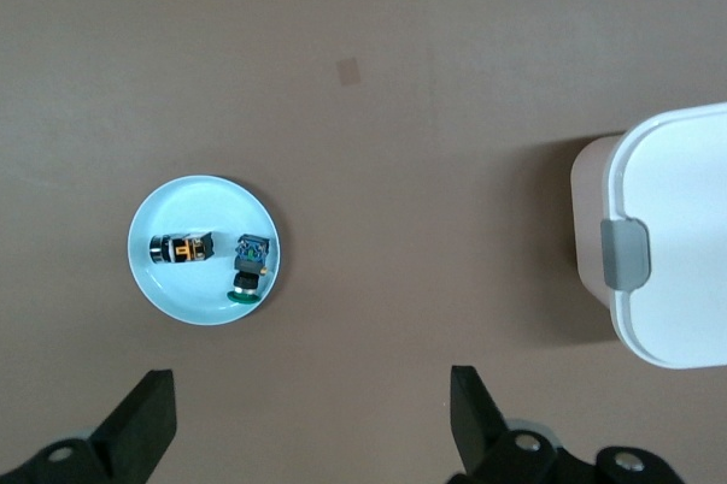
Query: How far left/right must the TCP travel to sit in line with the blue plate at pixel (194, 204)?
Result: 6.9 inches to the left
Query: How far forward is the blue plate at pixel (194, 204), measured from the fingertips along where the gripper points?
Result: Around 16.1 inches
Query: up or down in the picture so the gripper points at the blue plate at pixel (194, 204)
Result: Up
